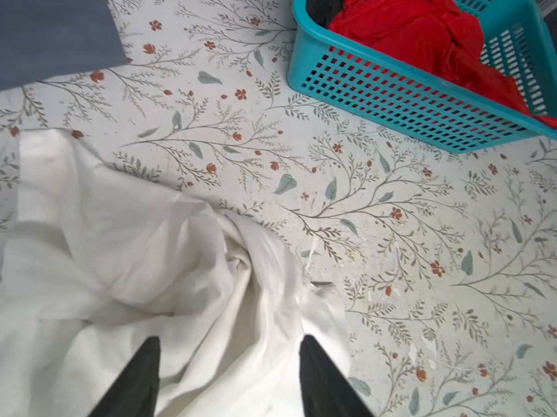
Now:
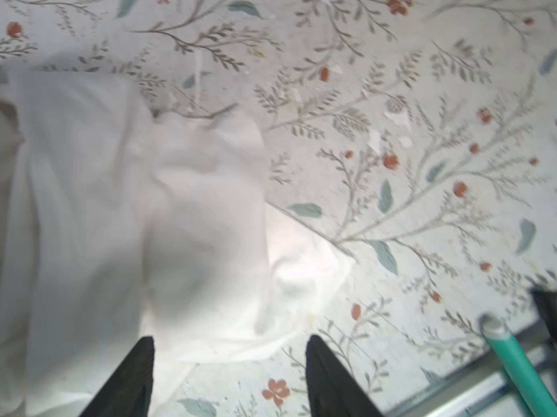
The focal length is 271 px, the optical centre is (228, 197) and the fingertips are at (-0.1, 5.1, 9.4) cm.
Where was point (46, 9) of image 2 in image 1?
[235, 167]
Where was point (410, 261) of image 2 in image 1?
out of view
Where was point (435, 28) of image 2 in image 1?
[456, 294]
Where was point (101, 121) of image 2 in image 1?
[279, 271]
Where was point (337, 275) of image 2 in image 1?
out of view
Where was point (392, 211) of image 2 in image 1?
[418, 416]
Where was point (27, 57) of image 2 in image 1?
[213, 188]
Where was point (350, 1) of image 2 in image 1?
[410, 252]
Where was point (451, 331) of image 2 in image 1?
out of view
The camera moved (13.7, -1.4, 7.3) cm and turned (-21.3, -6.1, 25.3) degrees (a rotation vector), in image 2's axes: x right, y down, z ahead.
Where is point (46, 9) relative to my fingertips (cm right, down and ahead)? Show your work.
In image 1: (235, 167)
Lens distortion: small
Corrected for the turn = (235, 167) rotated by (21.3, 6.1, -25.3) degrees = (227, 51)
Parallax in x = 227 - 46 = 181 px
Pixels from centre = 227 - 228 = -1 px
Depth = (focal length * move right - pixels from centre * move ahead) / parallax = (271 * 13.7 - (-1) * 7.3) / 181 = (3712.7 - (-7.3)) / 181 = 3720 / 181 = 20.6 cm
Right of the camera: about -13.9 cm
Down from the camera: about -13.5 cm
From the fingertips = (right, down, depth) - fingertips = (-13.9, -13.5, 20.6) - (-0.1, 5.1, 9.4) = (-13.8, -18.6, 11.2) cm
Would the fingertips close on that exact spot? no
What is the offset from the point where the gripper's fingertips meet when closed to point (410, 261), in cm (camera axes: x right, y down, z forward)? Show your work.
In image 1: out of view, so can't triangulate
Depth: about 20.3 cm
Right of the camera: about 13.7 cm
Down from the camera: about 4.5 cm
From the fingertips = (right, down, depth) - fingertips = (13.7, 4.5, 20.3) - (-0.1, 5.1, 9.4) = (13.8, -0.6, 10.9) cm
Would the fingertips close on that exact spot? no
